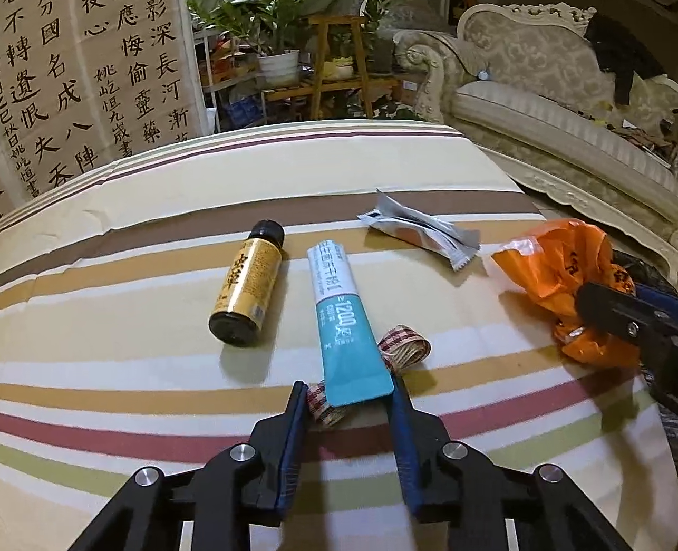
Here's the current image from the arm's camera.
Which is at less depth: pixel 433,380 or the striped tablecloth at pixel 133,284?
Pixel 433,380.

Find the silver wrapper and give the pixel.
423,231

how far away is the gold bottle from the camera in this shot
0.140 m.

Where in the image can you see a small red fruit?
No small red fruit in view.

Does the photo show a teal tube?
Yes.

